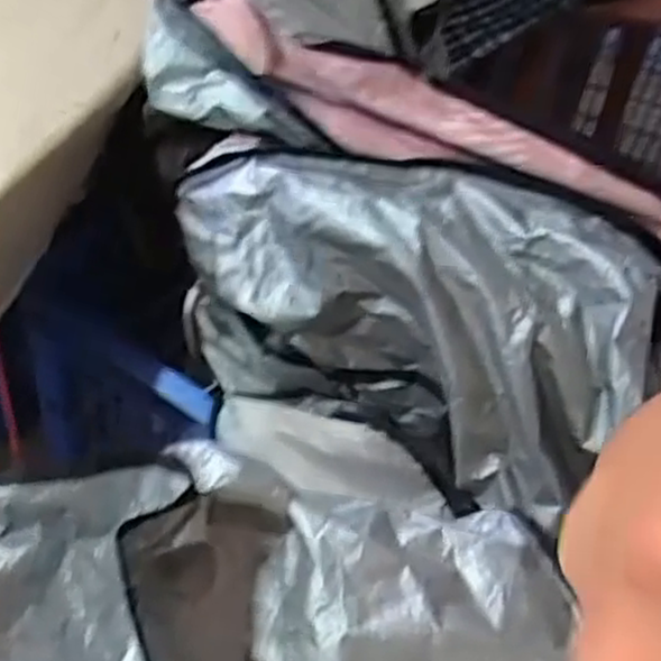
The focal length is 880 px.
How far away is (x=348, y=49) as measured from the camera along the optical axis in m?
0.70

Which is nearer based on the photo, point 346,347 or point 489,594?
point 489,594

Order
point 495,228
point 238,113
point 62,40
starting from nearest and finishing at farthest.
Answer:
point 495,228
point 238,113
point 62,40

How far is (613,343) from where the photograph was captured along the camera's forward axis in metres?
0.59

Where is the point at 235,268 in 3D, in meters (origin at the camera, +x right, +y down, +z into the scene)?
(-0.072, -0.045, 0.654)

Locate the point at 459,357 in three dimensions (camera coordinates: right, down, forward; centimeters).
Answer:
(8.5, 1.9, 60.3)

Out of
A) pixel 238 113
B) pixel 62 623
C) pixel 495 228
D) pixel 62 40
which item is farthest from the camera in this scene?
pixel 62 40

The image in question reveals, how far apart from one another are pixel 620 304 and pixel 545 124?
1470mm

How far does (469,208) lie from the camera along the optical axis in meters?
0.64

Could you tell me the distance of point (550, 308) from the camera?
0.61m

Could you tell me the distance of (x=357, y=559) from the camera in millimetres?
434

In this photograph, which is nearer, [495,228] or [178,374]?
[495,228]

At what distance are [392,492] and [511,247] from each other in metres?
0.19

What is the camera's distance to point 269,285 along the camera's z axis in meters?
0.65

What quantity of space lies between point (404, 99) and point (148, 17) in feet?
0.81

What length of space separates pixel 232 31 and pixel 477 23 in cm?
66.9

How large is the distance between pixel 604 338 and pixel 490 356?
2.82 inches

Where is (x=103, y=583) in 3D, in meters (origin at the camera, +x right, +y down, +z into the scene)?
(-0.114, 0.128, 0.430)

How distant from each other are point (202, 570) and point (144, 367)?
1.185 ft

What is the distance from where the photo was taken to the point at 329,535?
440 mm

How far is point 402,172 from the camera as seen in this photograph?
0.66 metres

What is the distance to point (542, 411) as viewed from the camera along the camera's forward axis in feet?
1.96

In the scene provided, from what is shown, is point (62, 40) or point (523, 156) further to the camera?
point (62, 40)
